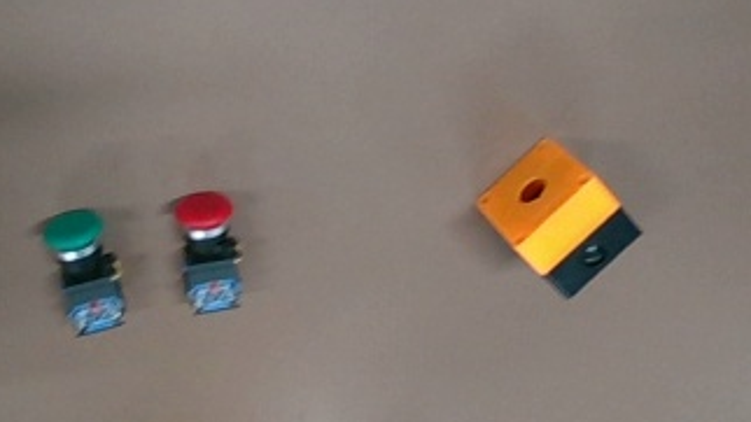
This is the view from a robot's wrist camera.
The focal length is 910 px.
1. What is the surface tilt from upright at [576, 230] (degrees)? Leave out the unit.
88
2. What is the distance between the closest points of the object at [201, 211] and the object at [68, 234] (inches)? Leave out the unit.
1.8
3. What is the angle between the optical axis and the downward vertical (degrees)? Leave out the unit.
31
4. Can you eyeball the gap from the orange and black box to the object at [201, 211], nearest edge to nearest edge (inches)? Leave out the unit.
7.0
